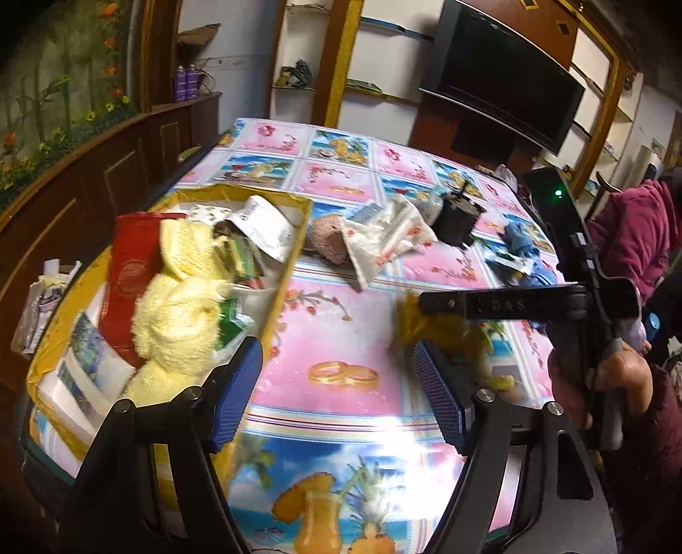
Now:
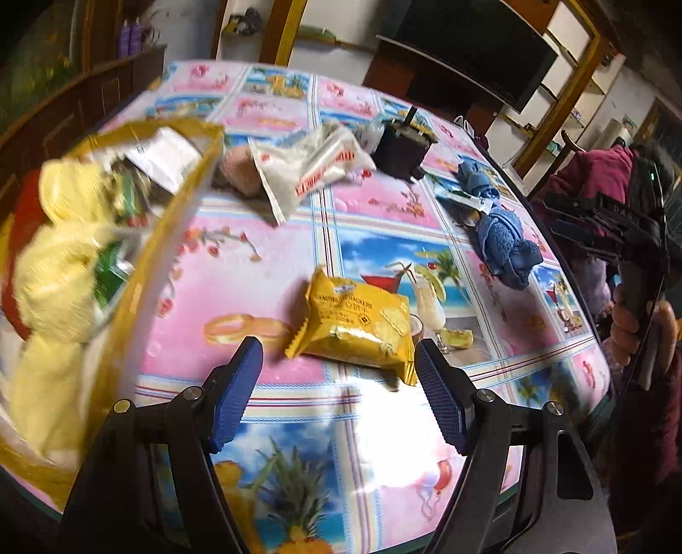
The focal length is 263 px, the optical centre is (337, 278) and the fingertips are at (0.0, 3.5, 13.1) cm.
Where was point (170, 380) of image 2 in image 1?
[278, 410]
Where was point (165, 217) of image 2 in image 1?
[281, 283]
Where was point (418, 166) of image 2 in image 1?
[469, 233]
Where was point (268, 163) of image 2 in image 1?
[353, 239]
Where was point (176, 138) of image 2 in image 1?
[268, 206]
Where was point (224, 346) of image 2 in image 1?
[325, 385]
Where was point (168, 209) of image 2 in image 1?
[283, 276]
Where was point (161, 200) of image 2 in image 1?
[270, 266]
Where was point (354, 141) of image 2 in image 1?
[419, 217]
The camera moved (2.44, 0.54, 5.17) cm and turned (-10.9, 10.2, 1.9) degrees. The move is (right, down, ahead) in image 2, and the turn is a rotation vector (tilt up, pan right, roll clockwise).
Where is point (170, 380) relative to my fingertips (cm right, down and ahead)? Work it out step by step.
Same point in image 1: (278, 410)
Lens distortion: too large to triangulate
Depth: about 11.5 cm
Right of the camera: about -9.2 cm
Down from the camera: about 5.6 cm
Offset = (right, down, depth) - fingertips = (-9.2, 5.6, 11.5) - (0.0, 3.5, 13.1) = (-9.2, 2.1, -1.6) cm
Would closing now pinch that exact spot? no
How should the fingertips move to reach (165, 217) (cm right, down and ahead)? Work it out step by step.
Same point in image 1: (281, 283)
Lens distortion: too large to triangulate
Depth: about 11.6 cm
Right of the camera: about -9.2 cm
Down from the camera: about -3.3 cm
Offset = (right, down, depth) - fingertips = (-9.2, -3.3, 11.6) - (0.0, 3.5, 13.1) = (-9.2, -6.8, -1.5) cm
Would closing now pinch that exact spot? no
